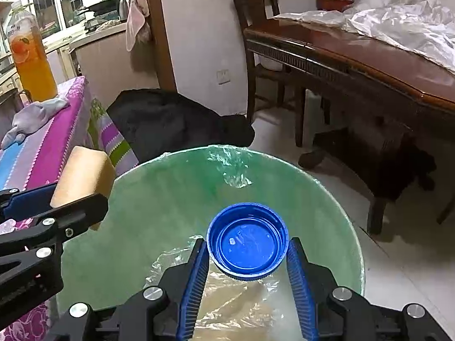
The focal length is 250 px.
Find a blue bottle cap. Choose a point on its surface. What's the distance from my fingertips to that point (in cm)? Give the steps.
Where the fingertips would meet: pixel (251, 250), depth ≈ 12.9 cm
Blue bottle cap: pixel (247, 237), depth ≈ 12.9 cm
Ahead = object depth − fingertip depth = 12.9 − 12.9 = 0.0 cm
Right of the fingertips ≈ -0.2 cm
Down from the fingertips ≈ -0.7 cm
Straight-line distance = √(ahead² + right² + down²) = √(0.0² + (-0.2)² + (-0.7)²) = 0.7 cm
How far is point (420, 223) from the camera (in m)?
0.973
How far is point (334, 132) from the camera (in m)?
1.189
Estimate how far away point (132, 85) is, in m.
1.500
